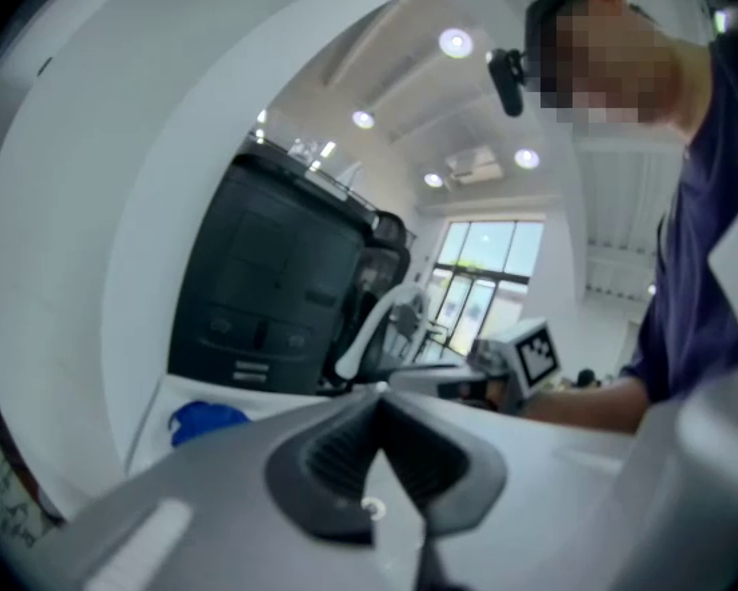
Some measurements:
the point at [527, 188] depth	12.3 ft
depth reading for the point at [240, 232]	1.5 ft
the point at [482, 207] depth (from camera)	16.5 ft
d_depth(the point at [554, 251], the point at [203, 367])	9.9 ft
distance from the point at [482, 207] to the point at [527, 188]	4.7 ft
viewer distance to the point at [499, 151]	11.8 ft
the point at [401, 326] observed depth	8.5 ft
